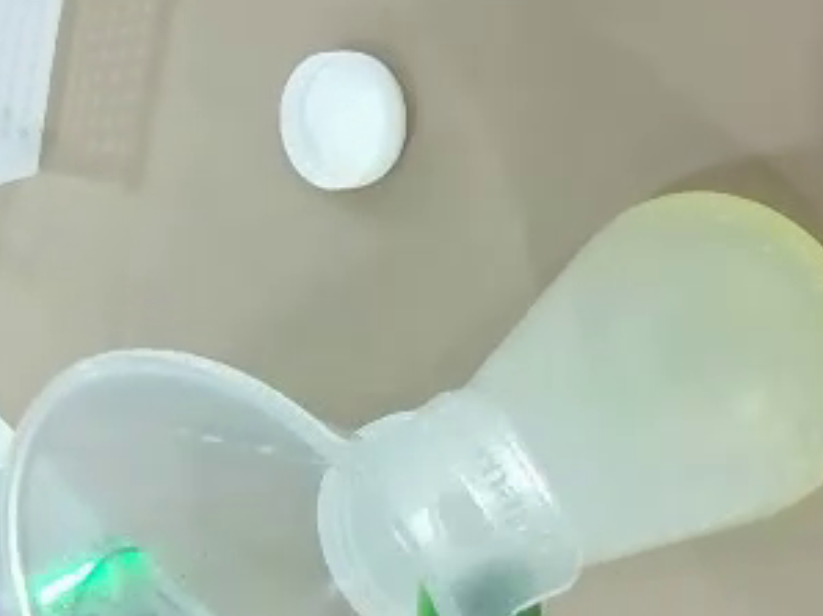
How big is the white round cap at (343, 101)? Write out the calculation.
Actual size ~ 5.3 cm
Endpoints: (343, 51), (343, 189)
Size in the image = 189 - 51 = 138 px
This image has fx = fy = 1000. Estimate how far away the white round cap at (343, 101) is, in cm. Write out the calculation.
Distance from the camera = focal length * actual size / size in the image = 1000 * 5.3 / 138 = 38.4 cm
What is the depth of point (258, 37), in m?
0.40
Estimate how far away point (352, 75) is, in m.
0.36
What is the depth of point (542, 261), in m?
0.35
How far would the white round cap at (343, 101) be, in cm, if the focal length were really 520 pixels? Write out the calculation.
Distance from the camera = focal length * actual size / size in the image = 520 * 5.3 / 138 = 20.0 cm
